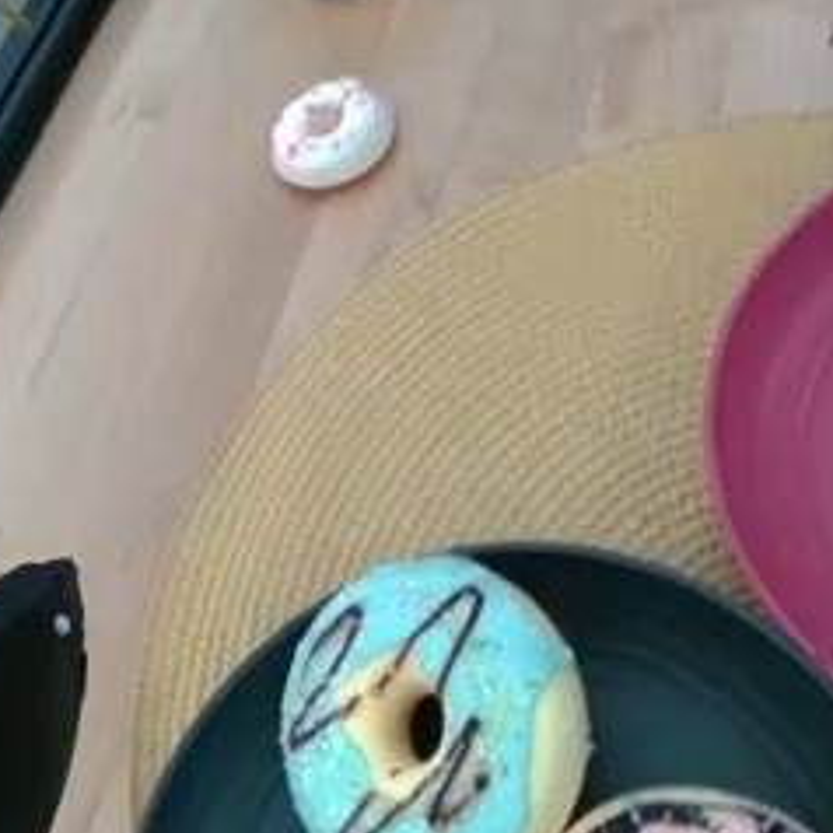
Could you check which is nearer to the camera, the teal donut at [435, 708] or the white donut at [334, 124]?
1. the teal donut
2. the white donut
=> 1
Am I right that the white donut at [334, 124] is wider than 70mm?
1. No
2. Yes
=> 1
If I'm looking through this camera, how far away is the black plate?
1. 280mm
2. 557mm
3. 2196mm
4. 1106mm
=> 1
